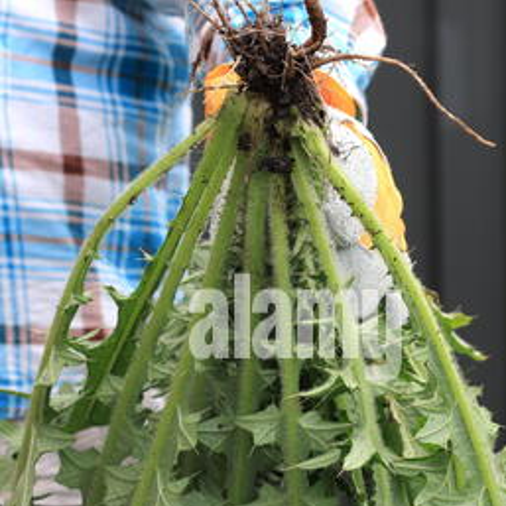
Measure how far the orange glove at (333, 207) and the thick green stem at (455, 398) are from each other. I'd say 11.3 centimetres.
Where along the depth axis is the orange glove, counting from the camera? Maybe 79.3 centimetres.
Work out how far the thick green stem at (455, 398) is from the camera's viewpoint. Roughly 75.4 centimetres.
